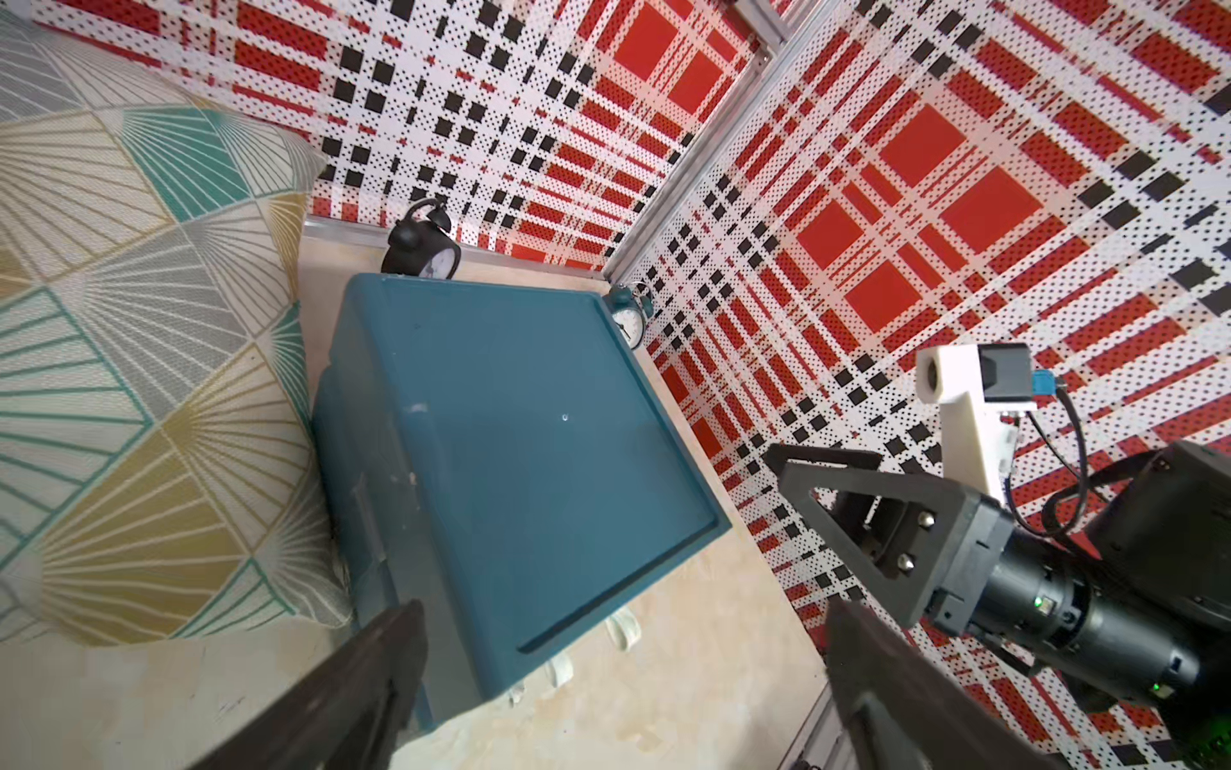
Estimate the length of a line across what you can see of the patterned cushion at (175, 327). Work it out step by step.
Actual size: about 34.2 cm
Opposite edges: (175, 87), (175, 636)
Size in the image = 636 - 87 = 549 px
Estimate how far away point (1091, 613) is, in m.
0.211
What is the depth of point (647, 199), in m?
0.811
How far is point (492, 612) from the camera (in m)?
0.177
